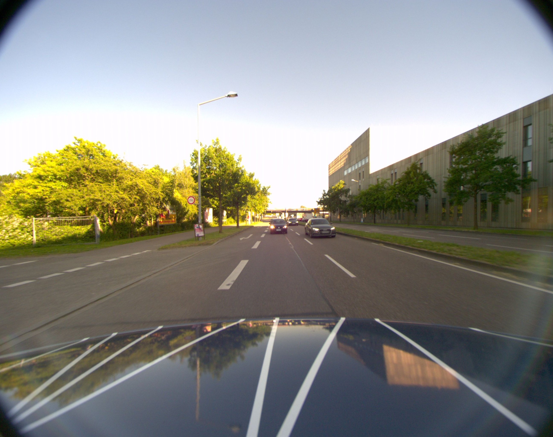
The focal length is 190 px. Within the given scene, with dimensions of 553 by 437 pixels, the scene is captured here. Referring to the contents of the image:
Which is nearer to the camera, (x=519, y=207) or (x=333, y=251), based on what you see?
(x=333, y=251)

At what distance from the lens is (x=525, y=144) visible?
70.1 ft

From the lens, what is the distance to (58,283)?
5391 mm

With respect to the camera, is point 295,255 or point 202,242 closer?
point 295,255

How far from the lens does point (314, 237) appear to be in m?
14.8

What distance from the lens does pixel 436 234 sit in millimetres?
16534

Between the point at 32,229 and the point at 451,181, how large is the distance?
36.6m

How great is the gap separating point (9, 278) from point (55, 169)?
1341 centimetres

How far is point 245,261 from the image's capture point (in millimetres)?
7564

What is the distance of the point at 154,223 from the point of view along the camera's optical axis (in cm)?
2296

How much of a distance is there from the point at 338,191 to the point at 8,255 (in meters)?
56.6

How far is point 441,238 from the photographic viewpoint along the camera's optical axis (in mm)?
12912

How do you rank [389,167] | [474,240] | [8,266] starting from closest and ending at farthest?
[8,266], [474,240], [389,167]

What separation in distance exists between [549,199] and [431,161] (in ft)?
54.1

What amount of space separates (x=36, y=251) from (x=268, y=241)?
1315cm

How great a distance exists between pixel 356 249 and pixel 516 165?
896 inches

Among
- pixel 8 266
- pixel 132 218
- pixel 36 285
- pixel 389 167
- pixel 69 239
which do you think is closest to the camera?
pixel 36 285

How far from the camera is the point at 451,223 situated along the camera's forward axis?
30246mm

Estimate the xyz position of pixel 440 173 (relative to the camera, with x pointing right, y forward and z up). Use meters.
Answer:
(26.91, 32.12, 7.75)

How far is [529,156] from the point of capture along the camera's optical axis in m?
21.0

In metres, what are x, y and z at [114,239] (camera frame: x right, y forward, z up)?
(-13.90, 16.53, -1.58)

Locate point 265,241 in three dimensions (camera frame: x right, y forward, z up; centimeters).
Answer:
(-87, 1389, -147)
